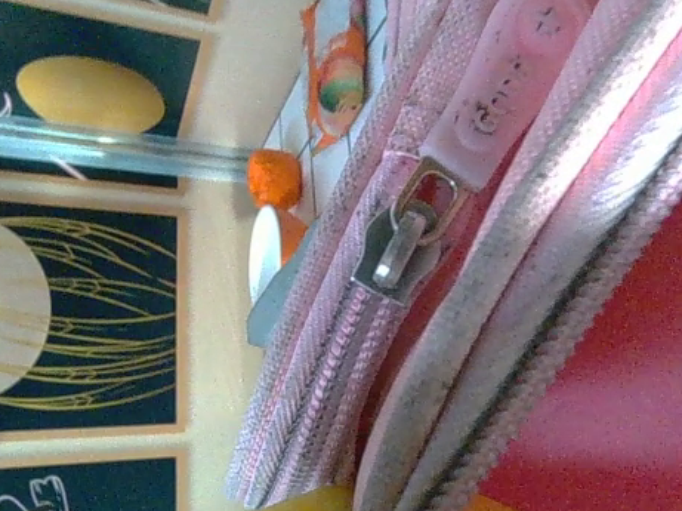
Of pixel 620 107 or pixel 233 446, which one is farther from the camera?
pixel 233 446

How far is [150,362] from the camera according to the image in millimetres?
799

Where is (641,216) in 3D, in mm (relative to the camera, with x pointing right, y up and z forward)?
(31, 4, 60)

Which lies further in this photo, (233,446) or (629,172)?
(233,446)

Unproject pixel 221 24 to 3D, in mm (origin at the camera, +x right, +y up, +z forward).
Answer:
(-136, 263, 686)

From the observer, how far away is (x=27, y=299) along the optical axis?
0.772 m

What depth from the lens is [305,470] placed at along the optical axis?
0.091 m

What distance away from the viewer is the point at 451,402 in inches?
2.57

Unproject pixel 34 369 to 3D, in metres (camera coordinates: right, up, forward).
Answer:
(-0.392, -0.146, 0.745)

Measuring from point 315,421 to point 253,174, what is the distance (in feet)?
1.983

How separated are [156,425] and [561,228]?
793 millimetres

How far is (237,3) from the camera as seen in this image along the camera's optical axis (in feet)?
2.164

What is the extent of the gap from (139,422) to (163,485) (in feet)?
0.285

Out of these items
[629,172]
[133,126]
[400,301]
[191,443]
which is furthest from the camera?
[133,126]

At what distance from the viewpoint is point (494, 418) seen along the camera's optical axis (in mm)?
63

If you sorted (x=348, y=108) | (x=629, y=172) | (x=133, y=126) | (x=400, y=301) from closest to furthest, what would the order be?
(x=629, y=172)
(x=400, y=301)
(x=348, y=108)
(x=133, y=126)

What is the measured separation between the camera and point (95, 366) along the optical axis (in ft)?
2.534

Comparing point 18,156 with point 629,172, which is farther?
point 18,156

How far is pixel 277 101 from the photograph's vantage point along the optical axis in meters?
0.823

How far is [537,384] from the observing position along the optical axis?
0.063 meters

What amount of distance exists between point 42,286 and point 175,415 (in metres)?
0.247

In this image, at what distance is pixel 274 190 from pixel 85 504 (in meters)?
0.453
